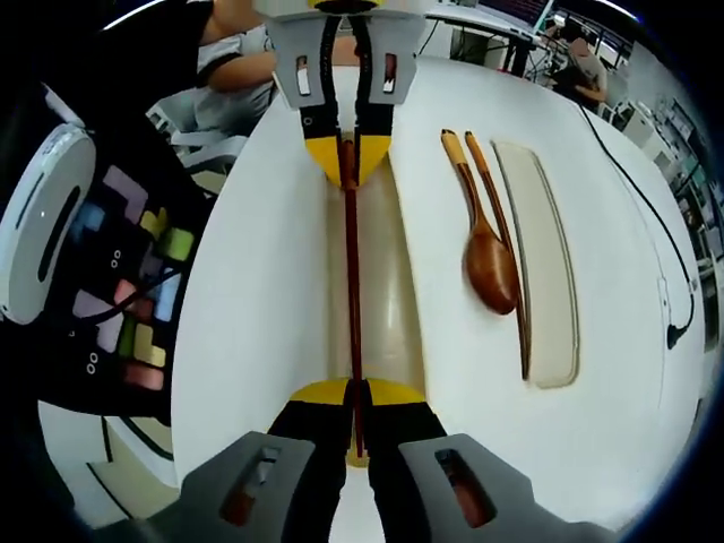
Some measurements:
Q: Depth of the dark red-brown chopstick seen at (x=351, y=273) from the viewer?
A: The dark red-brown chopstick seen at (x=351, y=273) sits about 14.6 cm away.
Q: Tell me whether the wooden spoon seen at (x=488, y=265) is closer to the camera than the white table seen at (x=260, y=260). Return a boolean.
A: True
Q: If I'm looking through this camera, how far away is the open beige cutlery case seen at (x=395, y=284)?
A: The camera is 15.3 cm from the open beige cutlery case seen at (x=395, y=284).
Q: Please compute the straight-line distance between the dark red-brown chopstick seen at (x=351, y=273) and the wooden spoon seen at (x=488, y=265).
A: Somewhere around 8.9 cm.
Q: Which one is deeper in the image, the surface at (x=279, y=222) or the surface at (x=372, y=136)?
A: The surface at (x=279, y=222) is farther.
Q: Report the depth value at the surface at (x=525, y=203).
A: 16.9 cm, roughly.
